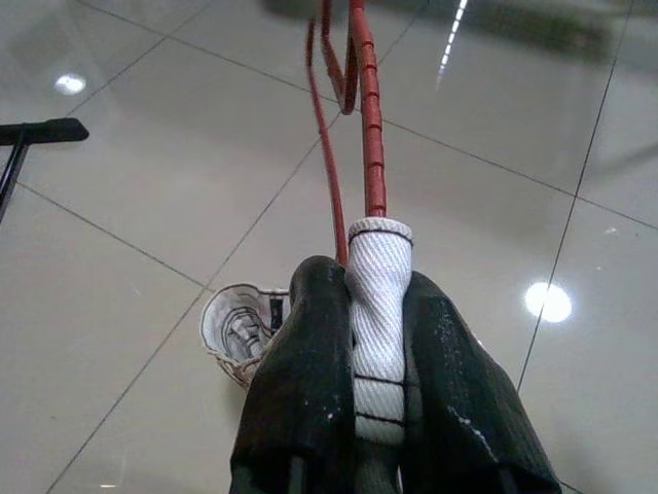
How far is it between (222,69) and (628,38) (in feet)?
3.581

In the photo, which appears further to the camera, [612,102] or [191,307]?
[612,102]

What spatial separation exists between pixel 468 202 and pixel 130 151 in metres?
0.755

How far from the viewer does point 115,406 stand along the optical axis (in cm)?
68.2

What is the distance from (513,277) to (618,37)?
32.43 inches

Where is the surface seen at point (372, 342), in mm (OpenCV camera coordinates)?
(7, 16, 69)

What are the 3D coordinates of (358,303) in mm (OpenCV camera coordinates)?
(5, 10, 74)

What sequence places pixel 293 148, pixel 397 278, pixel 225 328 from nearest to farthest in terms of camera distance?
pixel 397 278 → pixel 225 328 → pixel 293 148

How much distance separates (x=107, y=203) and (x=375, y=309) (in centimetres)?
93.5

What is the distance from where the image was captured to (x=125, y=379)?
0.702 metres

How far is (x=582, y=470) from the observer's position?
2.135 ft

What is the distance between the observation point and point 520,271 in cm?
81.4

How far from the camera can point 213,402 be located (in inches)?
27.14

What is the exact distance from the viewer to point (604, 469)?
652 mm

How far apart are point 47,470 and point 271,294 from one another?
449mm

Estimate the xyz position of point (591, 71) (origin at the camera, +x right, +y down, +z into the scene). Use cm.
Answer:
(66.7, -45.2, 106.1)

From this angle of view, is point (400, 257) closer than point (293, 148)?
Yes

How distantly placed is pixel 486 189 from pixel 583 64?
0.506 meters

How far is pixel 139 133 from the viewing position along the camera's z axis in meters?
0.953

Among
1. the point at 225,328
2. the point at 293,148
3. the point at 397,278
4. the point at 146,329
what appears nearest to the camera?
the point at 397,278

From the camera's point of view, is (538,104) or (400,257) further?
(538,104)

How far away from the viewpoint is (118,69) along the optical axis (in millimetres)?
1042

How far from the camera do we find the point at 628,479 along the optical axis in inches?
25.45
